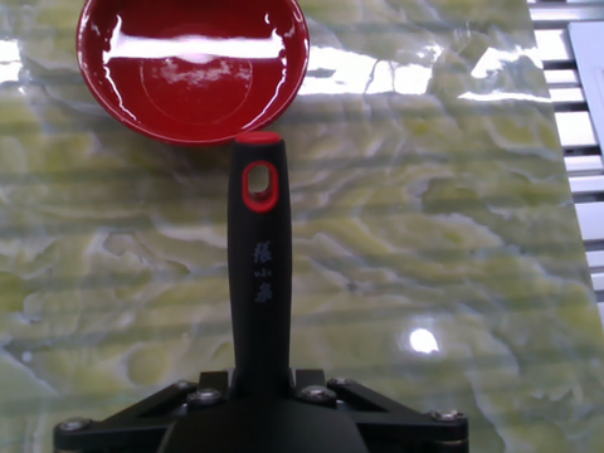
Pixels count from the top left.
Say the depth of the spot at pixel (341, 54).
A: 18.7 inches
B: 5.4 inches
C: 10.1 inches
A: 18.7 inches
nearer the camera? the spot at pixel (3, 341) or the spot at pixel (277, 62)
A: the spot at pixel (3, 341)
B: the spot at pixel (277, 62)
A: the spot at pixel (3, 341)
Quick one: depth of the spot at pixel (531, 287)?
A: 6.1 inches
B: 10.3 inches
C: 29.7 inches
D: 17.5 inches
D: 17.5 inches
what's the real distance the spot at pixel (3, 341) to the spot at pixel (306, 140)
A: 10.3 inches
B: 16.3 inches
A: 10.3 inches
